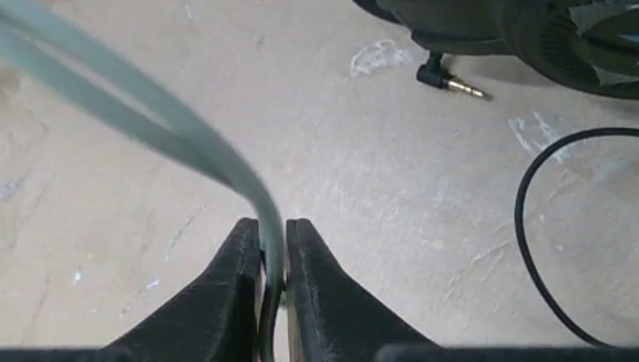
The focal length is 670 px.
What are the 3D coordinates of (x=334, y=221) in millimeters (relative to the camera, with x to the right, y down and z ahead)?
(6, 17, 281)

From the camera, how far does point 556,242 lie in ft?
0.78

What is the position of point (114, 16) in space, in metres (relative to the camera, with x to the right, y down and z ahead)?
(-0.118, -0.094, 0.374)

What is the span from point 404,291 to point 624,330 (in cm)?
7.7

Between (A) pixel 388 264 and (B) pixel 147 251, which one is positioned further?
(B) pixel 147 251

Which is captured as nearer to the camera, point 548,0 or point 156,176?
point 548,0

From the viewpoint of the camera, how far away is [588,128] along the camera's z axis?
238 millimetres

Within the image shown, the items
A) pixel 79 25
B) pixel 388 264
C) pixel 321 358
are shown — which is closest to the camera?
pixel 321 358

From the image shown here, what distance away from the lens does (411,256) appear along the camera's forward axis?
0.26 metres

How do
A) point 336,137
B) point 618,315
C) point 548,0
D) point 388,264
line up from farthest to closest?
point 336,137, point 388,264, point 618,315, point 548,0

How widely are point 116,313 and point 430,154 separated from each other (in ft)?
0.58

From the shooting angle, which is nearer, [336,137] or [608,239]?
[608,239]

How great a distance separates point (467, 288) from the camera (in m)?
0.25

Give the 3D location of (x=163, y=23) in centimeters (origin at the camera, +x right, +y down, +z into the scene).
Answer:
(-8.4, -8.4, 35.2)

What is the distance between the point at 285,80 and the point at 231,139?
38mm

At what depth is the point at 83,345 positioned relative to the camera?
1.111 ft

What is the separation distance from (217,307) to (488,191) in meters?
0.18

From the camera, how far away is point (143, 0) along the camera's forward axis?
363 mm

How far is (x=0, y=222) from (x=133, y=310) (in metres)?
0.12

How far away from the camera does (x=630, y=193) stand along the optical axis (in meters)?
0.23

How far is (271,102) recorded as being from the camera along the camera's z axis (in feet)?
1.01

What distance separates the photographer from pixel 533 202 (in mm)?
243

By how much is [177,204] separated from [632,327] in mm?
202
